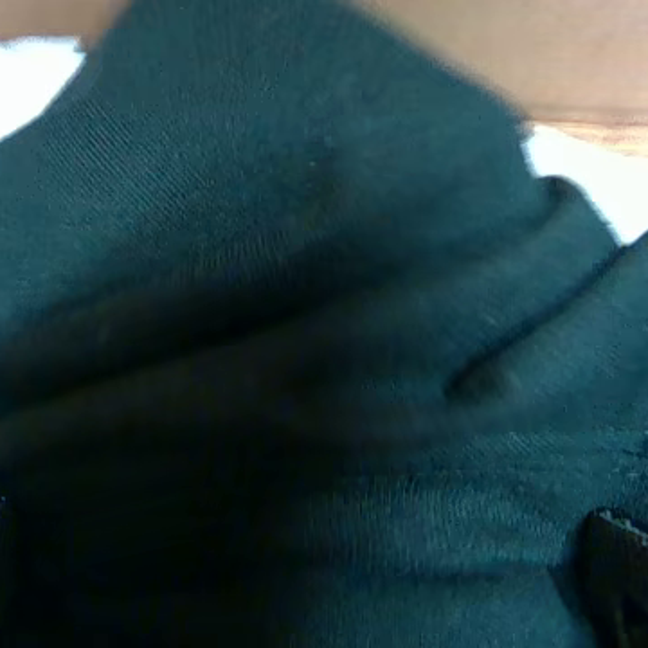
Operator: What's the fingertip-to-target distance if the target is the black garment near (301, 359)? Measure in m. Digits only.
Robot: 0.028
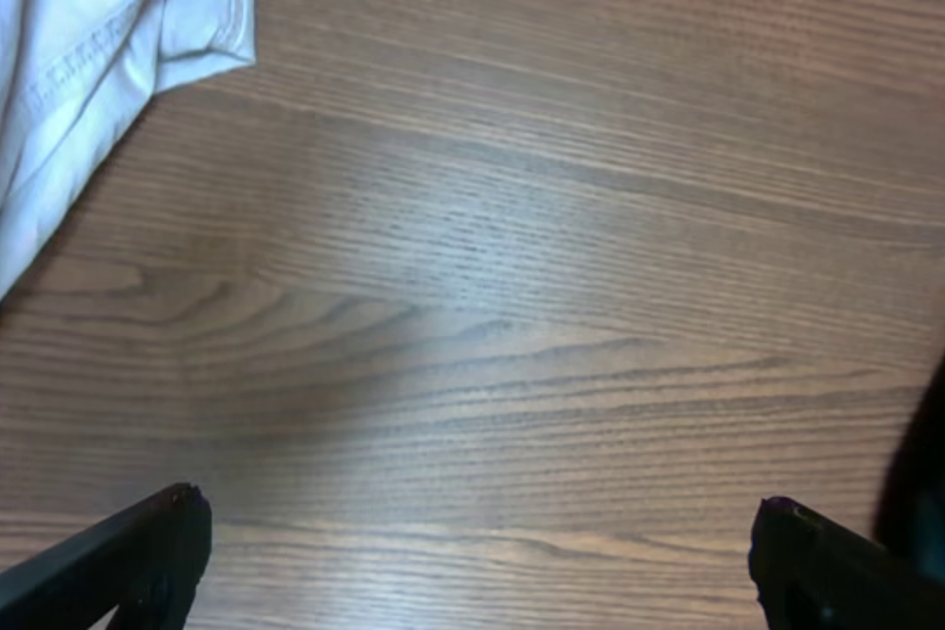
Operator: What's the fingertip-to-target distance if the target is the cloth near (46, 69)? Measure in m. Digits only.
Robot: 0.226
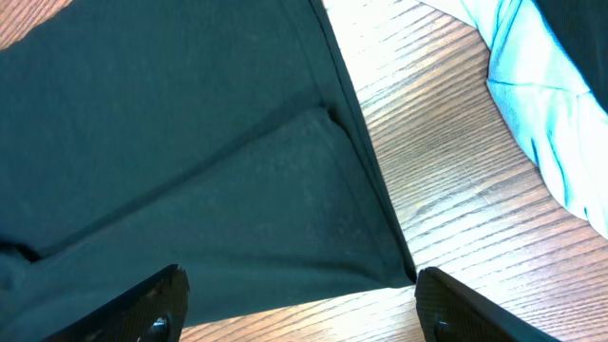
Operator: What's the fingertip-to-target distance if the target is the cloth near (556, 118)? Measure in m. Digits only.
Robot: 0.189
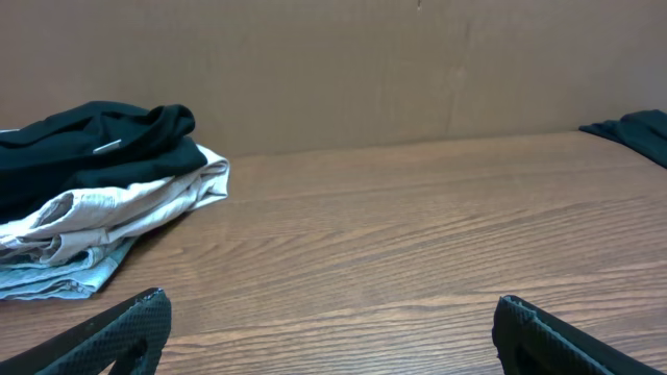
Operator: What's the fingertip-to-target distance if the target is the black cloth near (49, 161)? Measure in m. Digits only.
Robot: 0.356
